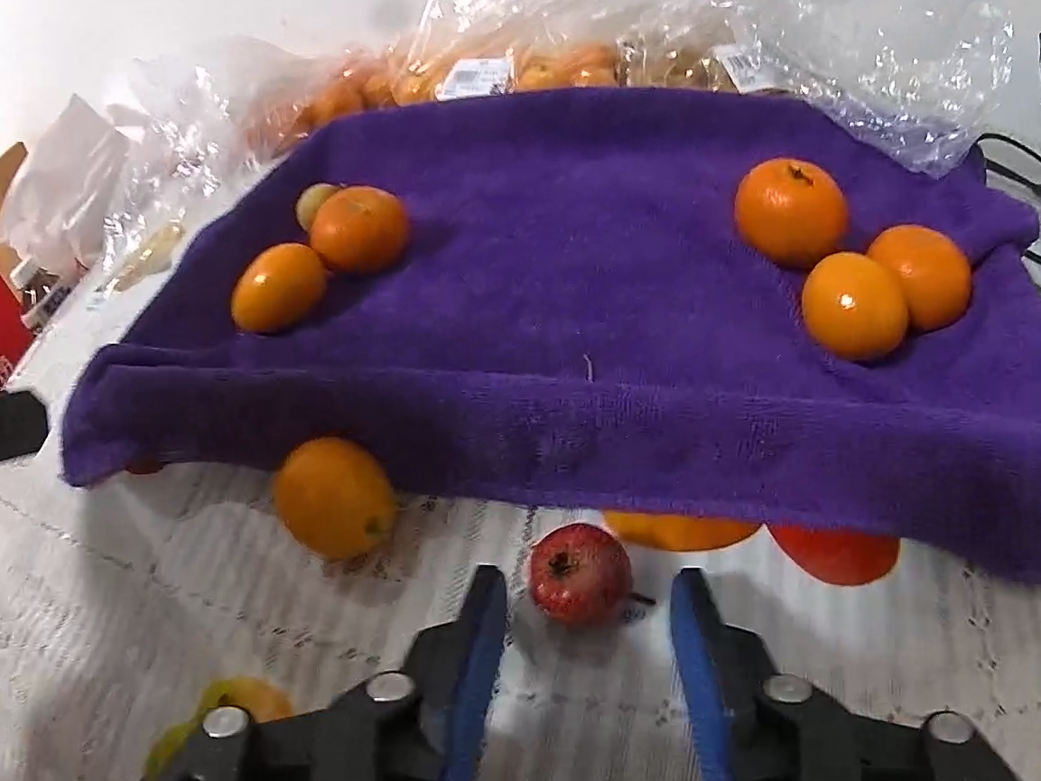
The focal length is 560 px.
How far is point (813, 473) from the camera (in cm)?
12.3
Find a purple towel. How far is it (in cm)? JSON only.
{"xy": [578, 280], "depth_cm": 19.4}
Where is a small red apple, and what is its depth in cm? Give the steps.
Location: (582, 573)
Opposite edges: (526, 575), (632, 575)
Size in the image = 632 - 526 = 106 px
True size ≈ 2.3 cm
Distance from the camera = focal length · true size / size in the image = 560 · 2.3 / 106 = 12.2 cm
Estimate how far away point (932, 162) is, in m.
0.184
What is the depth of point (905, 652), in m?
0.113
